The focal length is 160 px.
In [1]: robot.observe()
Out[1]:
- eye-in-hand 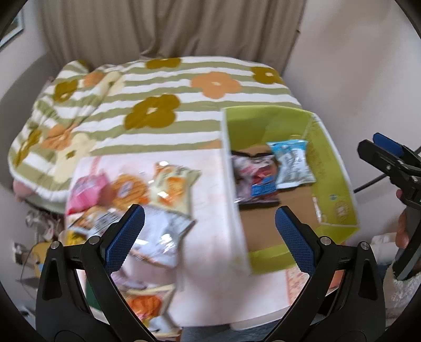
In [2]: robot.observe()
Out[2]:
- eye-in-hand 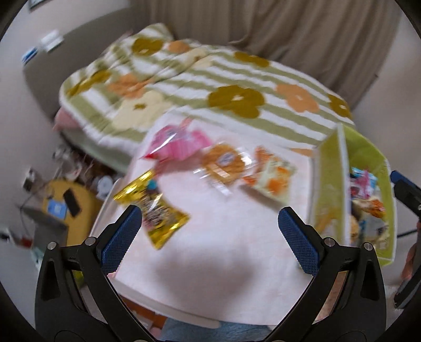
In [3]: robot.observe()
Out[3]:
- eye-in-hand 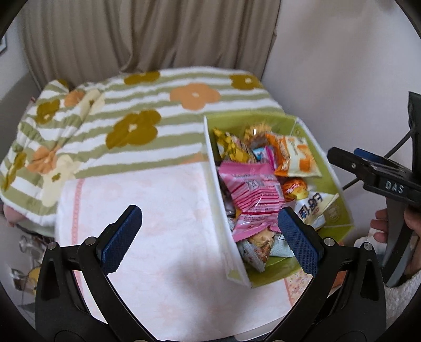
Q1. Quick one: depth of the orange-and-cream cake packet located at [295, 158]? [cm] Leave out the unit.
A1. 26.6

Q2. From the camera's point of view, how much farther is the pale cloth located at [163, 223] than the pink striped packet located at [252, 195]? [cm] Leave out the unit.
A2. 10.8

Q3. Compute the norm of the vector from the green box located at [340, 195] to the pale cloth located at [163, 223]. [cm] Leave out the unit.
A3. 36.8

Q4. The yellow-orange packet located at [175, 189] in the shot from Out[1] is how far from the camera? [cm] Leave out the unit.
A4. 31.1

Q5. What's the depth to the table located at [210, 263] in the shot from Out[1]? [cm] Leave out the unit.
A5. 29.2

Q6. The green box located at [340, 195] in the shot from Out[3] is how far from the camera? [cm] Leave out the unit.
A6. 23.5

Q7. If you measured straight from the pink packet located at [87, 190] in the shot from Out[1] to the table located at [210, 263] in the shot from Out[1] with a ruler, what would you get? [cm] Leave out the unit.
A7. 30.3

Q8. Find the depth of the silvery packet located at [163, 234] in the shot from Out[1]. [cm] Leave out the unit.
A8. 26.9

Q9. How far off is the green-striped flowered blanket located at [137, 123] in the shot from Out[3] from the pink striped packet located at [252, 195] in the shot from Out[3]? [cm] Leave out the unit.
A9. 72.9

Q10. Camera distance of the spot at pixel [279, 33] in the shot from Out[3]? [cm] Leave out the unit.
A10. 86.4

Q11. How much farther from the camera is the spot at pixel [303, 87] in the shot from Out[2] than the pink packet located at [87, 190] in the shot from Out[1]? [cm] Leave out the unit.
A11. 63.1

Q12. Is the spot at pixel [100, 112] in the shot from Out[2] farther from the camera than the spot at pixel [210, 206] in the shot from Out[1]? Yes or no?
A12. Yes.

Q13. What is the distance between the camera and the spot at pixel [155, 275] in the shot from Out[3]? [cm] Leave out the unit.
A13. 25.5

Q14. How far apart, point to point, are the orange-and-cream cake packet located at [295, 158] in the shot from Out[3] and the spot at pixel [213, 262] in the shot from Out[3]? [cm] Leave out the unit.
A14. 25.8

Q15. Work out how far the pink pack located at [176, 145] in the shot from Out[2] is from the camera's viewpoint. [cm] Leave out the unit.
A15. 29.0

